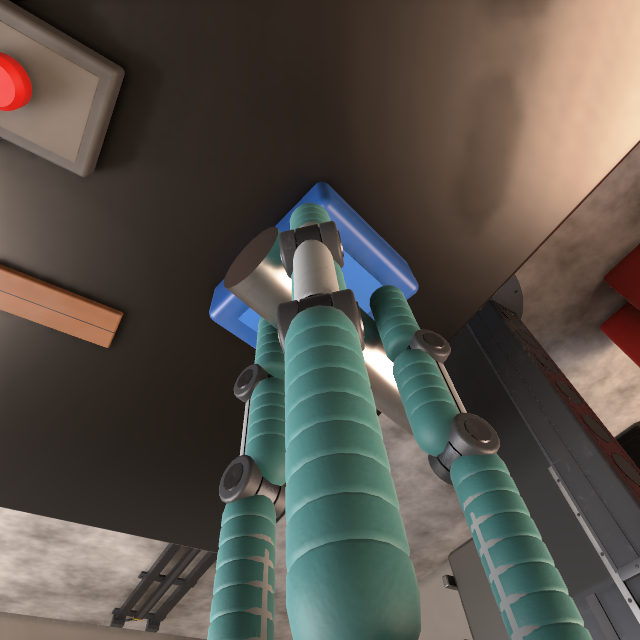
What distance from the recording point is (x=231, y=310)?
1.292ft

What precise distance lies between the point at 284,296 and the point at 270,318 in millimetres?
13

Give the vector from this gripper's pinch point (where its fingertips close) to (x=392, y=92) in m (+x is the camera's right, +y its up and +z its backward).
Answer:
(0.056, 0.178, -0.173)

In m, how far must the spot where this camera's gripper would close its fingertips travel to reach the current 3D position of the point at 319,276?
0.069

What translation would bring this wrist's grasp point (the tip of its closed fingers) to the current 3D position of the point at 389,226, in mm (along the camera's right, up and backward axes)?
(65, 83, -240)

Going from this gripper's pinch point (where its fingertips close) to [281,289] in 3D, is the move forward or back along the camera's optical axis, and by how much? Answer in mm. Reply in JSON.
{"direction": "back", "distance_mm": 22}

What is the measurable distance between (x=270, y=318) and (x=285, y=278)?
1.9 cm

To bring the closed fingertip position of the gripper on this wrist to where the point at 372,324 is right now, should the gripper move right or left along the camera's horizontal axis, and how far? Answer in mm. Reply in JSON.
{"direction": "right", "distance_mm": 19}

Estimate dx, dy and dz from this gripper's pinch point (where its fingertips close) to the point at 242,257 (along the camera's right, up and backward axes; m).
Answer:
(-0.033, 0.016, 0.008)

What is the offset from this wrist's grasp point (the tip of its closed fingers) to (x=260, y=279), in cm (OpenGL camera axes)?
(-2.4, 0.6, 2.6)

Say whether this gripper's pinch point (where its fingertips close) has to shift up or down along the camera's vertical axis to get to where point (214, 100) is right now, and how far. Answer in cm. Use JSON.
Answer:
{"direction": "up", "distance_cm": 16.8}

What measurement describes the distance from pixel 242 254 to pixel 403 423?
109mm

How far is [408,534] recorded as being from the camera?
7.134ft

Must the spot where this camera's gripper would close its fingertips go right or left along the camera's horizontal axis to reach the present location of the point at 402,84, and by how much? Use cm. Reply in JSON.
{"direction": "right", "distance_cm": 6.4}

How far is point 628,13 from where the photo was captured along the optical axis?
32.9 cm

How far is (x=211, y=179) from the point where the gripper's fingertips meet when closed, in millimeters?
253

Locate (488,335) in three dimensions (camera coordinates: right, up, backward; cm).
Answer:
(39.1, -3.6, -98.9)

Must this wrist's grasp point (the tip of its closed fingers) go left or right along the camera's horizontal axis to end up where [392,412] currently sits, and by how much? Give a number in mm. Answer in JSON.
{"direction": "right", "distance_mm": 31}

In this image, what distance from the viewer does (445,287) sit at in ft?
1.516

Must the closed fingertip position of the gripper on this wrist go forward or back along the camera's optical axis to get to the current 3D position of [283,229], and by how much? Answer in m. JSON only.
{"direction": "forward", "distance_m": 0.197}
